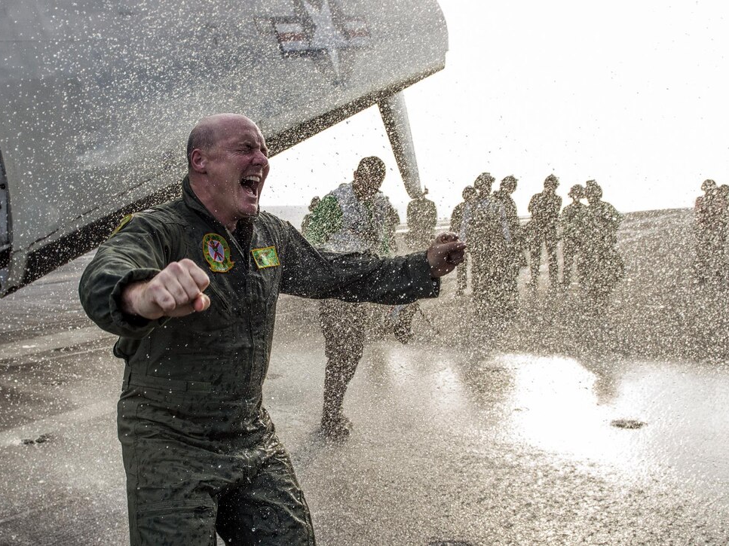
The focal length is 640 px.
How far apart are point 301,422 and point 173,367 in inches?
110

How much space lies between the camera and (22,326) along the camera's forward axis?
914cm

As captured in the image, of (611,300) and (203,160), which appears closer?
(203,160)

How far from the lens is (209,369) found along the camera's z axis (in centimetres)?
176

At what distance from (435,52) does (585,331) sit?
409 cm

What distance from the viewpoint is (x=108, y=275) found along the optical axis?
1378mm

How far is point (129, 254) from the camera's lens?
154cm

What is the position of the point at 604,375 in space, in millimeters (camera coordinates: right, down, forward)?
(2022, 862, 5340)

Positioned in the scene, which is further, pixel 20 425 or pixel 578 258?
pixel 578 258

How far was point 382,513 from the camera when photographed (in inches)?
116

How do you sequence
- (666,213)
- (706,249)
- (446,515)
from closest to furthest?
(446,515), (706,249), (666,213)

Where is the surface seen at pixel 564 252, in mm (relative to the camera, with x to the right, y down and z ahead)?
(2937, -299, 9352)

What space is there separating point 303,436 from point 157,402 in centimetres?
252

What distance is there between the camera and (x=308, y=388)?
5327 mm

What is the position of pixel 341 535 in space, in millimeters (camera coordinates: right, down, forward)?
(-100, 1132, 2764)

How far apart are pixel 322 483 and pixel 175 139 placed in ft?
11.7

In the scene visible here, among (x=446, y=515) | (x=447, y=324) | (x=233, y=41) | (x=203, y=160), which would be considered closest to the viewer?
(x=203, y=160)

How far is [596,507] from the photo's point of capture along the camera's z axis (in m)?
2.93

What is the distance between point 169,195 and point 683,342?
204 inches

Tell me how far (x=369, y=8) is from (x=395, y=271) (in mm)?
6394

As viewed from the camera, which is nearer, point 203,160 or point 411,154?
point 203,160

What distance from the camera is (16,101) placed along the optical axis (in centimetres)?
480

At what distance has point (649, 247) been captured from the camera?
15392 millimetres
